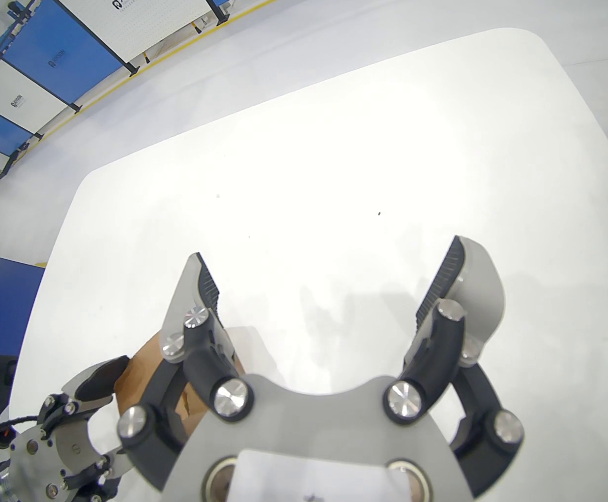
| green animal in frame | N |
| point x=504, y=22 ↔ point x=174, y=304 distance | 188 centimetres |
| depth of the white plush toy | not found |
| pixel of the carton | x=140, y=364 |
